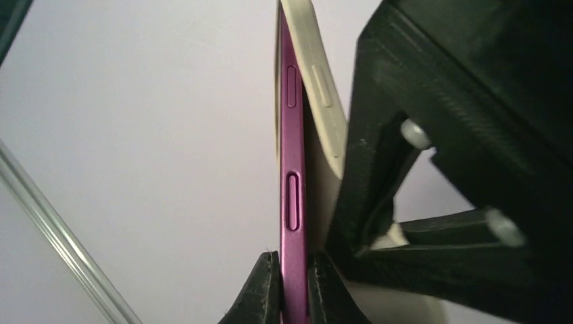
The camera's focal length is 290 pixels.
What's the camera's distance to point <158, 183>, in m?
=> I'd estimate 0.465 m.
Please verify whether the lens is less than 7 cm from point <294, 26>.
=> no
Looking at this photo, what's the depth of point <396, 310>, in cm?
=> Roughly 9.4 cm.
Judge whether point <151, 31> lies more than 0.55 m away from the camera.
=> no
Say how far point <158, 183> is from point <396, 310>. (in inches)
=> approx 17.4 in
